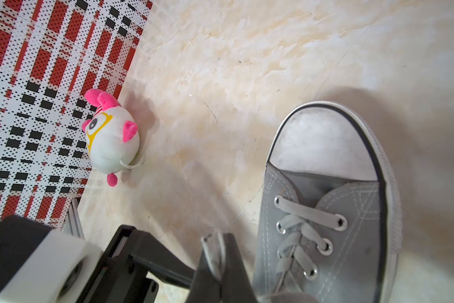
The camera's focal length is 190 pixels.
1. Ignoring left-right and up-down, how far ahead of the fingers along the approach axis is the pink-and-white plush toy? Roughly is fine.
24 centimetres
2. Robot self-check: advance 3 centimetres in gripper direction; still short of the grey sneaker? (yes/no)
no
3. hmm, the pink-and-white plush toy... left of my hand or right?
left
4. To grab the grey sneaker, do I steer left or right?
right
